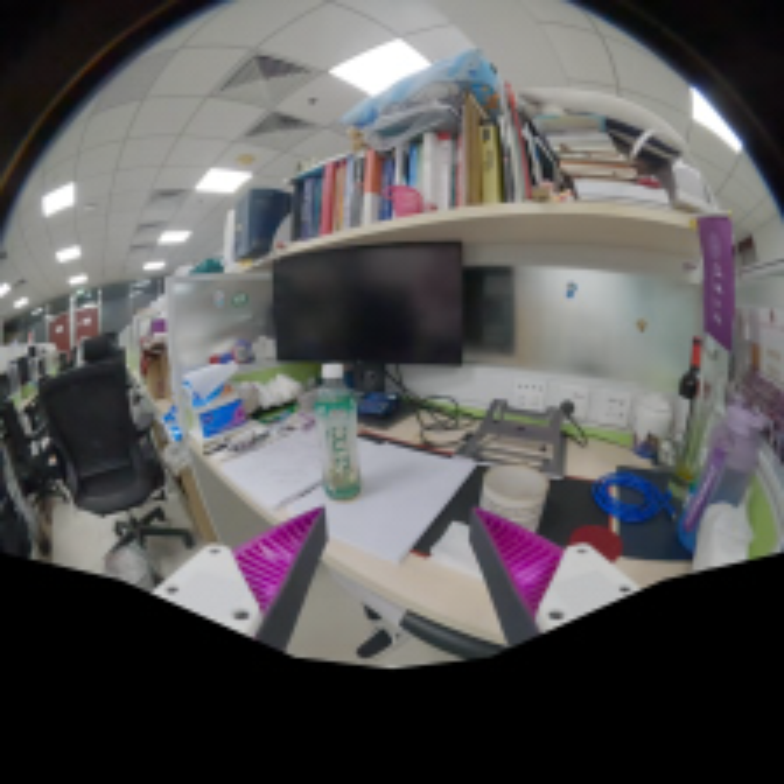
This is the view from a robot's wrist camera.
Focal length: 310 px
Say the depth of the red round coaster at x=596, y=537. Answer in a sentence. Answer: The red round coaster at x=596, y=537 lies at roughly 0.317 metres from the camera.
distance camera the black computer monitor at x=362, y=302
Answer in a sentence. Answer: In camera coordinates, the black computer monitor at x=362, y=302 has a depth of 0.778 metres.
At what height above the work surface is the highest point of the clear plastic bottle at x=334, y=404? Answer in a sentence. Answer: The top of the clear plastic bottle at x=334, y=404 is 0.203 metres above the work surface.
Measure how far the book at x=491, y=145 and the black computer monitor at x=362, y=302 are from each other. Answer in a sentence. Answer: Measured point to point, the book at x=491, y=145 and the black computer monitor at x=362, y=302 are 0.515 metres apart.
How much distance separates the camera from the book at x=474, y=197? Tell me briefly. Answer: The camera depth at the book at x=474, y=197 is 0.487 metres.
